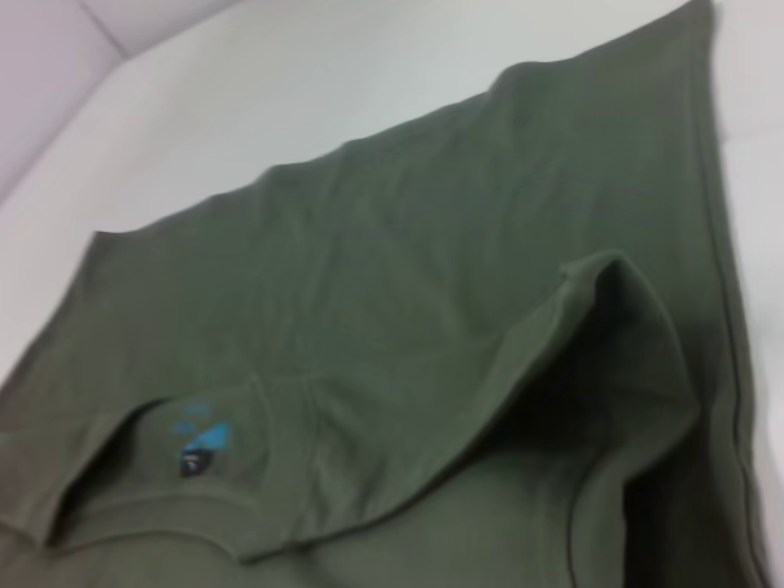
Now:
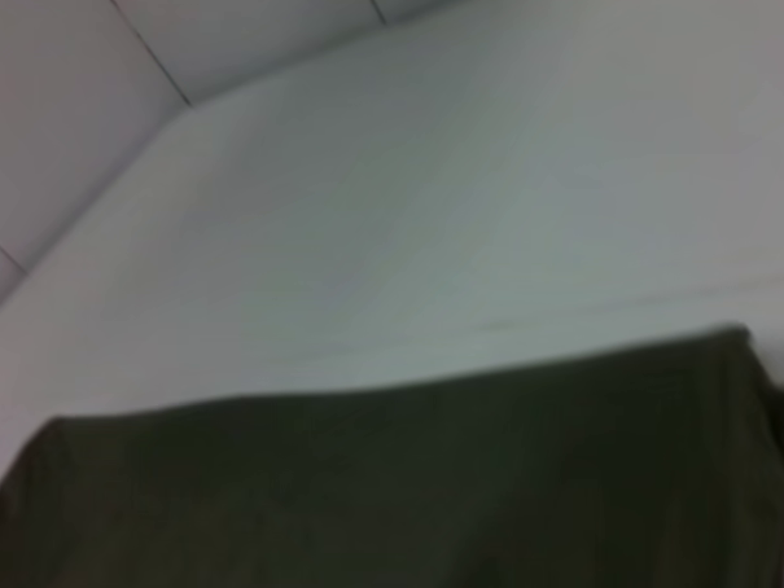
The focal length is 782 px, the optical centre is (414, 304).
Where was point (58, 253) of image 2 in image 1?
[13, 213]
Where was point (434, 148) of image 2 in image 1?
[380, 72]
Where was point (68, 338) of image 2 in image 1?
[24, 287]
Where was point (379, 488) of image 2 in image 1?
[328, 375]
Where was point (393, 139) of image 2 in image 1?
[340, 69]
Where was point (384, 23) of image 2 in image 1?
out of view
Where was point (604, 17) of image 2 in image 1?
out of view
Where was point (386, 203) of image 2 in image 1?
[334, 128]
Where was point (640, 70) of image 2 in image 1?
out of view
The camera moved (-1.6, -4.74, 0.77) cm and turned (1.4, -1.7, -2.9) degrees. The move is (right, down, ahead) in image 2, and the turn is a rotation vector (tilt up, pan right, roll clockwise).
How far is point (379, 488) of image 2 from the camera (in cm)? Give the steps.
Match in image 1: (328, 375)
Lens distortion: small
With the camera's turn undone = (328, 375) rotated by (-1.4, 1.7, 2.9) degrees = (347, 390)
Parallax in y = 390 − 488 = -98 px
Pixels from centre = 390 − 304 = 86 px
Depth = (focal length × move down − pixels from centre × move ahead) / parallax = (782 × (-4.74) − 86 × 0.77) / (-98) = (-3706.68 − 66.22) / (-98) = -3772.9 / (-98) = 38.5 cm
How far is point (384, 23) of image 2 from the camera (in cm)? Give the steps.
Match in image 1: out of view, so can't triangulate
Depth ≈ 97.7 cm
